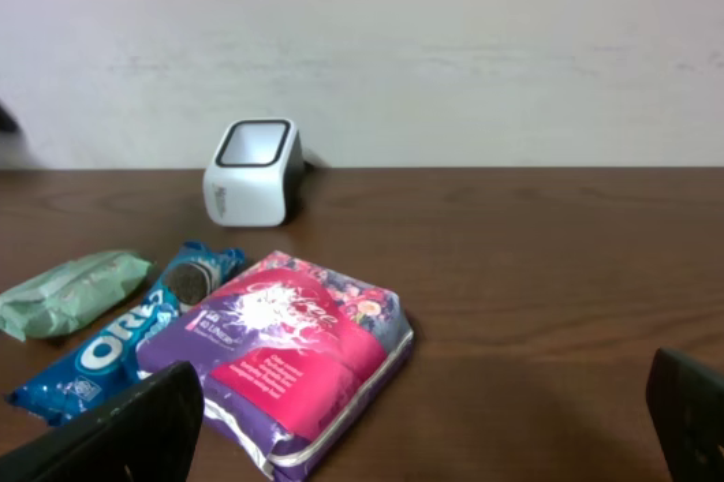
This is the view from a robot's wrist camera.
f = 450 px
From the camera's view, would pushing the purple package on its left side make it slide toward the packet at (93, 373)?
no
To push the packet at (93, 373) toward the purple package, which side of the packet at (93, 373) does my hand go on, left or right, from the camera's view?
left
